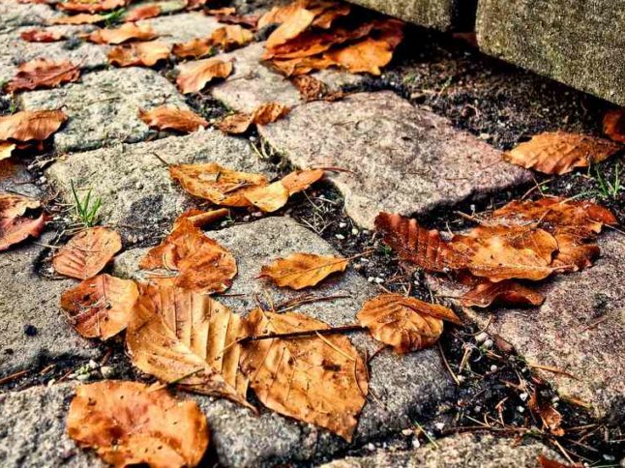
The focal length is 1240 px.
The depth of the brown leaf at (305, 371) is 577 millimetres.
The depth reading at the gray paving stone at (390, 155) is 764 millimetres.
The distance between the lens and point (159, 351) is 588 millimetres.
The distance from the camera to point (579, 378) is 584 millimetres.
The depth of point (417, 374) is 585 millimetres.
